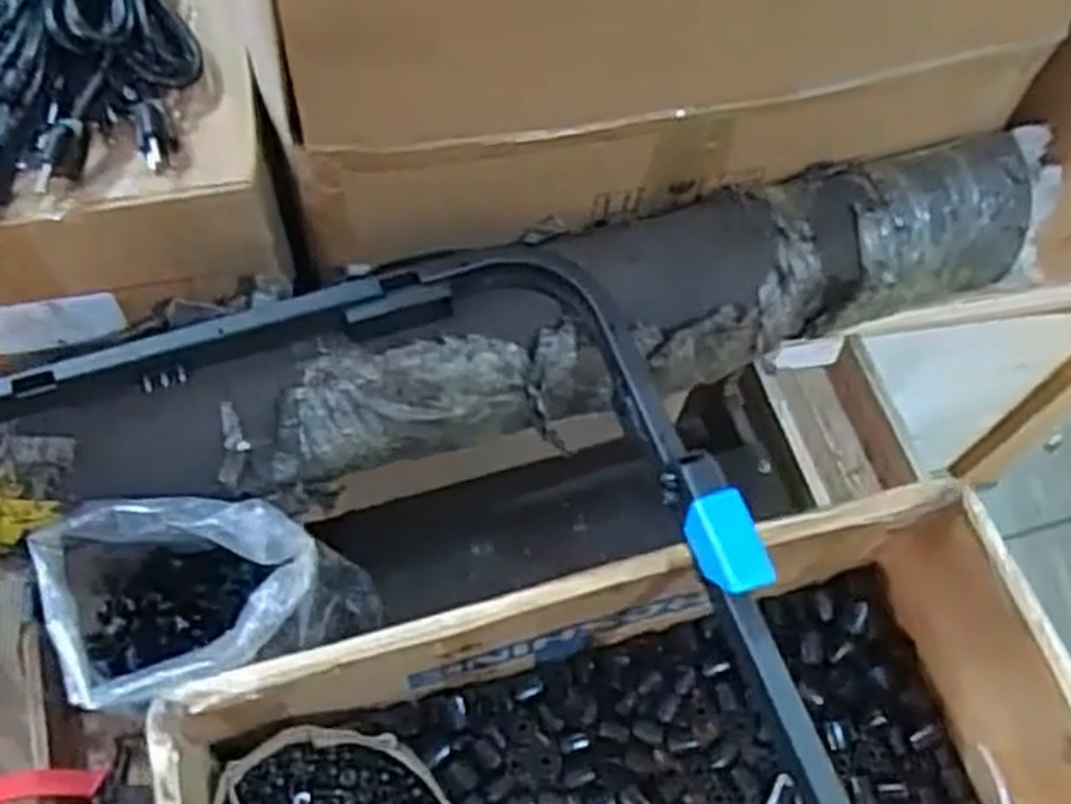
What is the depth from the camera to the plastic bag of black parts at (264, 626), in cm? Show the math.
Opposite edges: (63, 683), (369, 574)
Real size across the line of sight ≈ 22.0 cm
Size in the image = √((369 - 63)² + (683 - 574)²) = 325 px
Focal length ≈ 1010 px
Distance = focal length · real size / size in the image = 1010 · 22.0 / 325 = 68.4 cm
